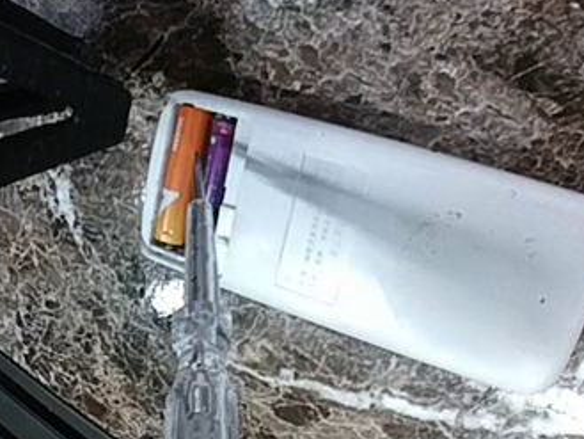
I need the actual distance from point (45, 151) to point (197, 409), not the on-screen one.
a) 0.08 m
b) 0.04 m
a) 0.08 m
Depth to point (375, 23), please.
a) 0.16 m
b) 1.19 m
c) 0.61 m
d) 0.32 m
a) 0.16 m
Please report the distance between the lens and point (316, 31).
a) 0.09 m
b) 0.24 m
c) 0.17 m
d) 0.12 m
c) 0.17 m
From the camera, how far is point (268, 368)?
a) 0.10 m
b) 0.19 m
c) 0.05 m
b) 0.19 m
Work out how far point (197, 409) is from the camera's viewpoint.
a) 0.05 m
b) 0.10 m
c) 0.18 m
b) 0.10 m
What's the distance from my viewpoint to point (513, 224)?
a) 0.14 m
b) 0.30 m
a) 0.14 m
